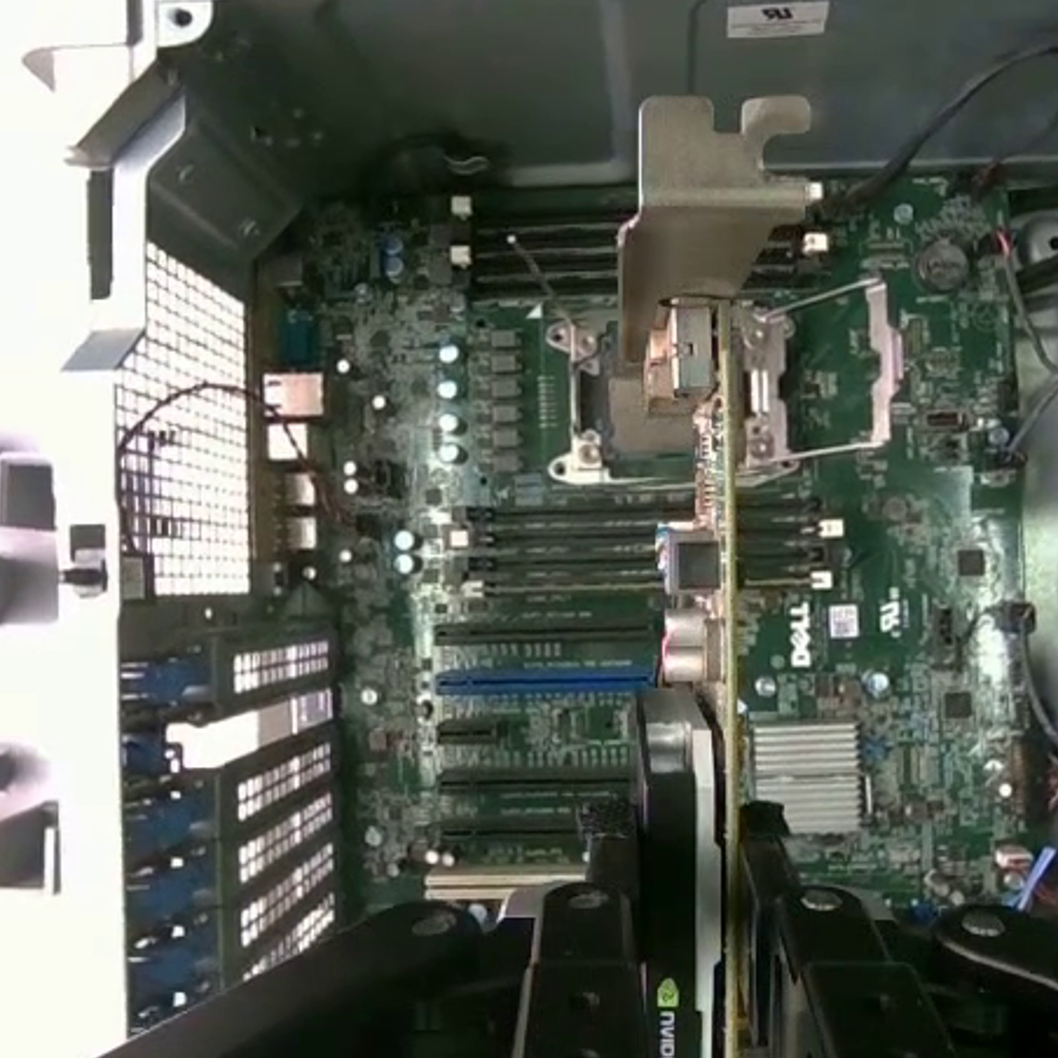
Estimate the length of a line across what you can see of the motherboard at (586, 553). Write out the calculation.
Real size ≈ 29.9 cm
Endpoints: (294, 563), (1020, 540)
Size in pixels = √((1020 - 294)² + (563 - 540)²) = 726 px
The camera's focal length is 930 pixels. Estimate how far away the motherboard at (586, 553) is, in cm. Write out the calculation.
Distance = focal length × real size / size in pixels = 930 × 29.9 / 726 = 38.3 cm
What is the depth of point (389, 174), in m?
0.37
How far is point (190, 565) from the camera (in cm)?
30.8
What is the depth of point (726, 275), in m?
0.14
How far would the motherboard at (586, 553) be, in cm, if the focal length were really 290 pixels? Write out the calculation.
Distance = focal length × real size / size in pixels = 290 × 29.9 / 726 = 11.9 cm
